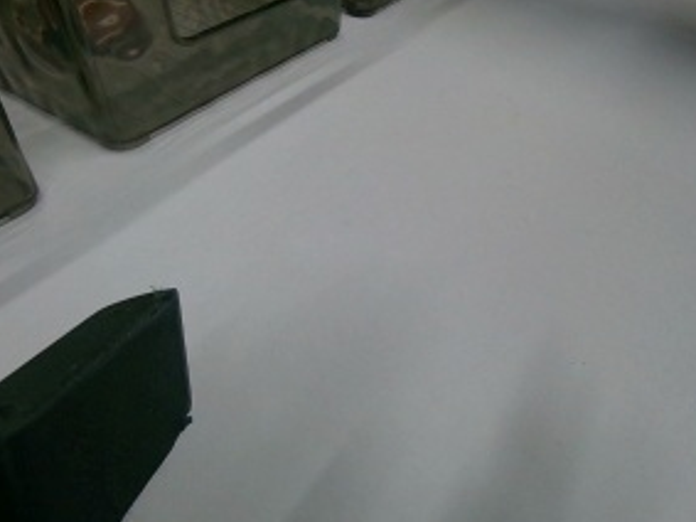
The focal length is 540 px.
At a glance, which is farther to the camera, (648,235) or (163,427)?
(648,235)

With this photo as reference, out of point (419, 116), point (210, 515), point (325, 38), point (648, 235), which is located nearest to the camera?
point (210, 515)

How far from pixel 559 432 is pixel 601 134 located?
0.543 feet

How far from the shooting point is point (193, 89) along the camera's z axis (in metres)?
0.23

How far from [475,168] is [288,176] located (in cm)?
7.8

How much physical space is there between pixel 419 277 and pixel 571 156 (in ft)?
0.35

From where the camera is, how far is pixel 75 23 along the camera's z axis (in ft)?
0.60

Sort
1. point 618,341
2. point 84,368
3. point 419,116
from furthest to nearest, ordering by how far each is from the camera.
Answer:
point 419,116, point 618,341, point 84,368

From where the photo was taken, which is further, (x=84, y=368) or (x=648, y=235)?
(x=648, y=235)

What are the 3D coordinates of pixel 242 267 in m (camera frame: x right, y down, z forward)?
(-0.034, 0.002, 0.180)

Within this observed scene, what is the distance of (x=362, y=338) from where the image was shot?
0.16 meters

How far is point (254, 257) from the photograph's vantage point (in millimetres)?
183

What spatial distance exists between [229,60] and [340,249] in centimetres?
10.9

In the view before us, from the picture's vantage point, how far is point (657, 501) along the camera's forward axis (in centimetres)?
12.9

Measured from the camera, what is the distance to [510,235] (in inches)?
7.75

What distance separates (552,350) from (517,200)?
0.237ft

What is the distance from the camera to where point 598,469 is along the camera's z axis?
0.444ft

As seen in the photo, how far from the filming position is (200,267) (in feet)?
0.59

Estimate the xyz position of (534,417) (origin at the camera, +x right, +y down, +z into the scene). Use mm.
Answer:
(53, 44, 145)

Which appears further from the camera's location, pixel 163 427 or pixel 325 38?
pixel 325 38

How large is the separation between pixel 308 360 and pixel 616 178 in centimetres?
16.0

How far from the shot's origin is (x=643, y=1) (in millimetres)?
373

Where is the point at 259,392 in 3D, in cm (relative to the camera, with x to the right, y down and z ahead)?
(-2.4, 3.6, 14.8)
